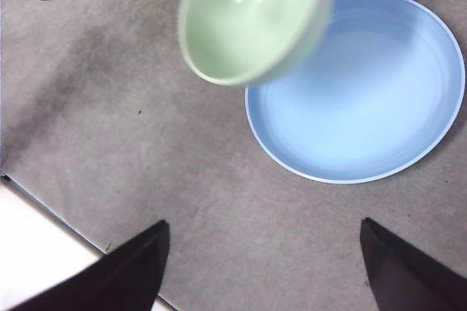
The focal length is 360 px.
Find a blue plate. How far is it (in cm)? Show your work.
Pixel: (369, 104)
Opposite edges: (290, 170), (437, 16)
Span in pixels = √((437 - 290)² + (170 - 16)²) = 213 px
Actual span ≈ 19.4 cm
Distance = focal length · actual span / span in pixels = 360 · 19.4 / 213 = 32.8 cm
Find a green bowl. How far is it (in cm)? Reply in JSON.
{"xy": [253, 20], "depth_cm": 32.6}
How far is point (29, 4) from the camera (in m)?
0.590
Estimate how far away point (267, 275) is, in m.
0.328
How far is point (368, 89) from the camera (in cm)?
35.4
